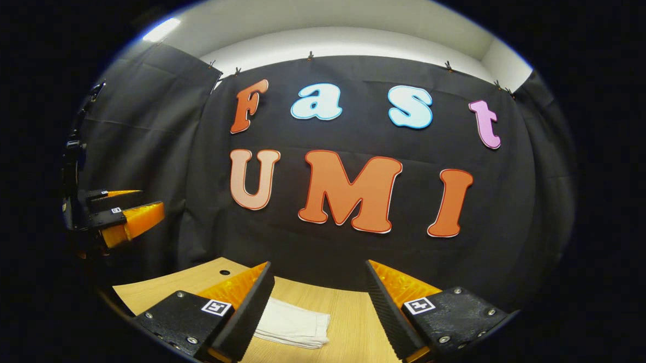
Checking: how far is the black cloth wall at (348, 250) from the spot at (186, 136) (millimeters)?

1028mm

closer to camera: the spot at (186, 136) or the spot at (441, 268)?

the spot at (441, 268)

Find the distance between the spot at (312, 292) and the camera. Answer in millimeters.

635mm

Camera-wise, the spot at (210, 79) or the black cloth wall at (348, 250), which is closer?

the black cloth wall at (348, 250)

Please identify which of the spot at (420, 118) and the spot at (256, 72) is nearest the camera.

the spot at (420, 118)

how far between the spot at (312, 292) and the spot at (441, 268)
Answer in millimeters.

589mm

Length of the straight line joining the spot at (420, 118) and the spot at (210, 79) (millimeters)?

1184mm

